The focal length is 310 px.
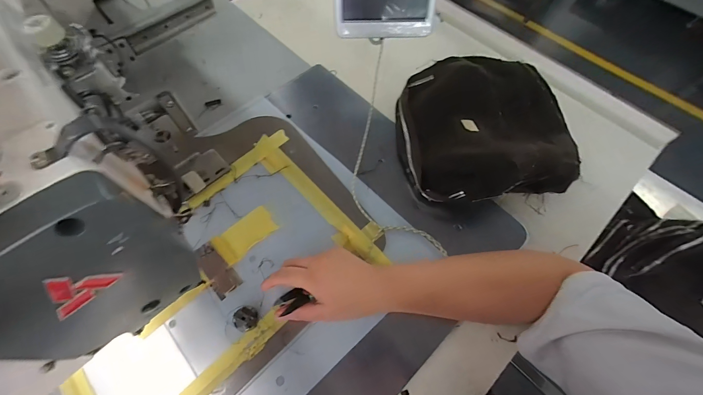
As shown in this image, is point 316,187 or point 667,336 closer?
point 667,336

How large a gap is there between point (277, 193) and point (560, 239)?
1.357 ft

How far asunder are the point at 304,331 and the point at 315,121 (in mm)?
321

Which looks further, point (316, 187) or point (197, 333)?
point (316, 187)

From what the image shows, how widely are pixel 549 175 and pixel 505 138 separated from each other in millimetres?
75

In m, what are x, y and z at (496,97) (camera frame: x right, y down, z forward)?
(0.231, -0.160, 0.486)

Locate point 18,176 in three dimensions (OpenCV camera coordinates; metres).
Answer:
(-0.178, -0.011, 0.163)

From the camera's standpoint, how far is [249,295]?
38.3cm

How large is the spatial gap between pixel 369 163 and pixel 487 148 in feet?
0.550

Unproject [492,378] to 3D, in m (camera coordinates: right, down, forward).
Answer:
(0.164, 0.211, 0.355)

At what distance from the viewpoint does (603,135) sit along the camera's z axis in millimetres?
586

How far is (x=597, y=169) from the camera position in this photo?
2.193ft

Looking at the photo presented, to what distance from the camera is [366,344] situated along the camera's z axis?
0.620m

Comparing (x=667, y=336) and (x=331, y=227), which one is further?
(x=331, y=227)

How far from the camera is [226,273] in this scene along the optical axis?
39.1 centimetres

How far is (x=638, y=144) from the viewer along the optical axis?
534 millimetres

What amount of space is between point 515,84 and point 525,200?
19.9cm

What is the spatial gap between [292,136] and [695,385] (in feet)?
1.591

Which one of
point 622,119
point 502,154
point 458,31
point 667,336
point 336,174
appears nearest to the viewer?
point 667,336

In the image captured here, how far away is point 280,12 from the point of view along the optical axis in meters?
0.642

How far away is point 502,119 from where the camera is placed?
1.524 feet

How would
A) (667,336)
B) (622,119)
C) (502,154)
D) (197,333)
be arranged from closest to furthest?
1. (667,336)
2. (197,333)
3. (502,154)
4. (622,119)

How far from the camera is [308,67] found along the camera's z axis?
564 millimetres
